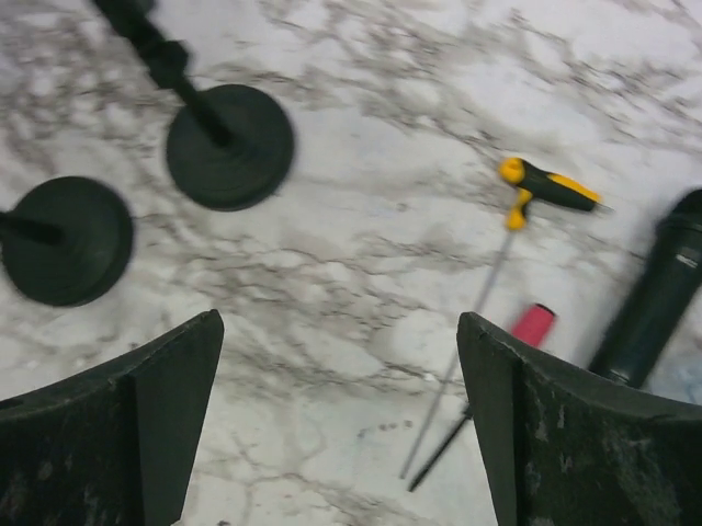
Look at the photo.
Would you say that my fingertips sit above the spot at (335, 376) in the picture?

Yes

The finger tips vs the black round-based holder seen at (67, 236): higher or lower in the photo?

Lower

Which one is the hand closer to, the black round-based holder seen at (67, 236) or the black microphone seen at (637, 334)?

The black microphone

